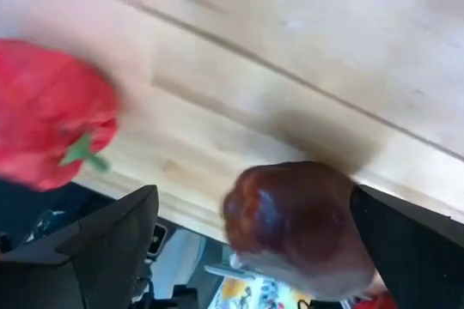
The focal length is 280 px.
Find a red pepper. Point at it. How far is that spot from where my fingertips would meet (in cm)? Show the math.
Where the fingertips would meet: pixel (263, 202), depth: about 10.9 cm
Red pepper: pixel (40, 101), depth: about 12.0 cm
Forward = object depth - fingertip depth = 12.0 - 10.9 = 1.1 cm
Right of the fingertips: about -9.6 cm
Down from the fingertips: about -4.2 cm
Distance = sqrt(forward^2 + right^2 + down^2) = sqrt(1.1^2 + (-9.6)^2 + (-4.2)^2) = 10.5 cm
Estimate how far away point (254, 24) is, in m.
0.103
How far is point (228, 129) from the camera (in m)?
0.169
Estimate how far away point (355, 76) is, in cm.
10.7
